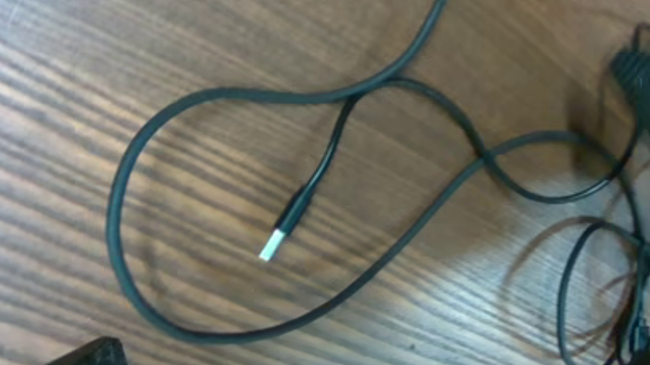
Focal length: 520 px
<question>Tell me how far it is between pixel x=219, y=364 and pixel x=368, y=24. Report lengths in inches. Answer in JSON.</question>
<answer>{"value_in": 6.1}</answer>
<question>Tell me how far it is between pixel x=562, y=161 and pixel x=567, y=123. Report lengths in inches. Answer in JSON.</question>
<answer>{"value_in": 0.8}</answer>
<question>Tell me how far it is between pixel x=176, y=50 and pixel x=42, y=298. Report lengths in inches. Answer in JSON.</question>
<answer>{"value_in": 3.9}</answer>
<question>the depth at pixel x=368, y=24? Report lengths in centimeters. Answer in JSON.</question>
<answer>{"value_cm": 22.0}</answer>
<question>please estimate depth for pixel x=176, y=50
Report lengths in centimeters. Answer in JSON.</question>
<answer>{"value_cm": 19.5}</answer>
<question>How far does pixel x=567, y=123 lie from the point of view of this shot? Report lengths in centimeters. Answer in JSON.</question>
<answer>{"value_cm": 26.9}</answer>
